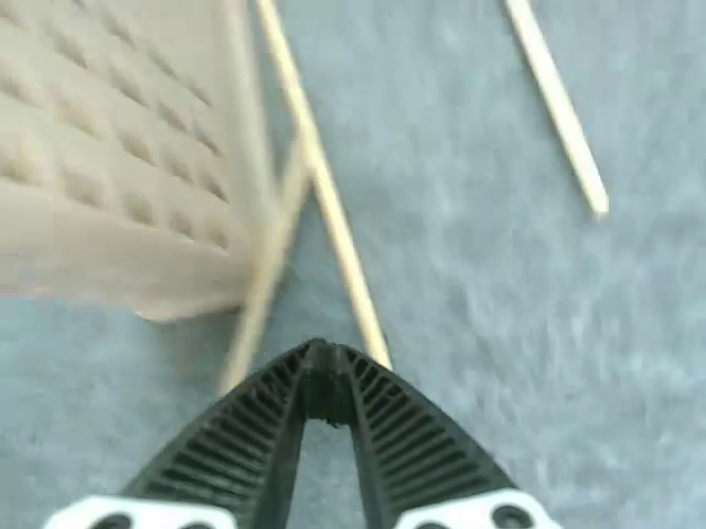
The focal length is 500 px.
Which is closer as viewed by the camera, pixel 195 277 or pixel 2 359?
pixel 195 277

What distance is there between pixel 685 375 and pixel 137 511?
0.468 feet

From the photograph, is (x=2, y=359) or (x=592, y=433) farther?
(x=2, y=359)

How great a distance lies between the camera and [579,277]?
0.518ft

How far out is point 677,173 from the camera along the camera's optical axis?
0.152 meters

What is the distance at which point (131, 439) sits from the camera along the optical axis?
0.699 ft

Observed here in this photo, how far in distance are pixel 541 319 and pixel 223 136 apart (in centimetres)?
13.4

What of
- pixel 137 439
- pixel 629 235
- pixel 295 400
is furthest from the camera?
pixel 137 439

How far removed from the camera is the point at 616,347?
150 millimetres

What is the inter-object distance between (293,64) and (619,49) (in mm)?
128

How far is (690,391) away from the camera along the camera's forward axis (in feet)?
0.464

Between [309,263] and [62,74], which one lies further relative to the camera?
[309,263]

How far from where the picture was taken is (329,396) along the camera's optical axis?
12.4cm

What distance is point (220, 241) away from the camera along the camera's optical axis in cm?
17.1

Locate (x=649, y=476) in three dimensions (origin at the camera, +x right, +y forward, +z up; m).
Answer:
(0.080, 0.141, -0.060)

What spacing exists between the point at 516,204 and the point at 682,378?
7.1 centimetres

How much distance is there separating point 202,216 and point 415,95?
3.63 inches

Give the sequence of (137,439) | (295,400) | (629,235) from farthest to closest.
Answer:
(137,439) > (629,235) > (295,400)

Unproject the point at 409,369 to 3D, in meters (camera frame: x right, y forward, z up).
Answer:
(0.015, 0.173, -0.037)

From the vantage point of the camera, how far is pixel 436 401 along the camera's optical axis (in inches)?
6.62

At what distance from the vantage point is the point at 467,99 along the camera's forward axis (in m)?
0.183

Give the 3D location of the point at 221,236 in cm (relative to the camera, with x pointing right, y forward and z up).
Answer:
(-5.1, 17.3, 1.0)

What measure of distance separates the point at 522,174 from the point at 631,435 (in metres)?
0.088
